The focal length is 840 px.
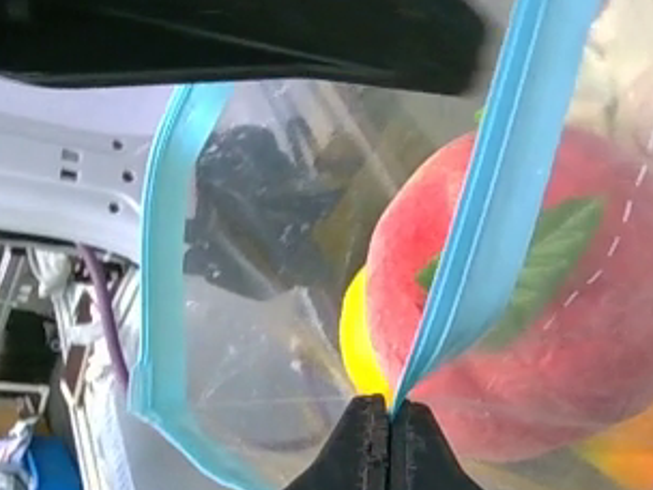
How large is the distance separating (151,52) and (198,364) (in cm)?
10.0

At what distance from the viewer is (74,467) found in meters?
3.407

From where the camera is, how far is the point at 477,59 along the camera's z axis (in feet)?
0.421

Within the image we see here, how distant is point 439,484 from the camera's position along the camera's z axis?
98 mm

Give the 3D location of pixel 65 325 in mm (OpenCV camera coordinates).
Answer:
(-338, 107, 1130)

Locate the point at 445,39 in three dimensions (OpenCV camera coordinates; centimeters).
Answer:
(1.8, -3.0, 12.5)

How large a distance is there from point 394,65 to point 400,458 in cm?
6.0

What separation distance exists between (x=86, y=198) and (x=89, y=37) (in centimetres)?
31.5

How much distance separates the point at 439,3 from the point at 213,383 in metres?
0.125

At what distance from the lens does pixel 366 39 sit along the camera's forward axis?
12.9 centimetres

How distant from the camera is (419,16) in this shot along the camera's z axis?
12.2cm

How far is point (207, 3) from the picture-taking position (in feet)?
0.430

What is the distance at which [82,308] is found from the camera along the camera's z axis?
103.8 centimetres

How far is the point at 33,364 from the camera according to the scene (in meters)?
4.113

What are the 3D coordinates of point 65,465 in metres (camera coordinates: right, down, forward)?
(-1.035, 0.880, 3.391)

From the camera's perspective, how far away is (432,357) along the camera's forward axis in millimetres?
129
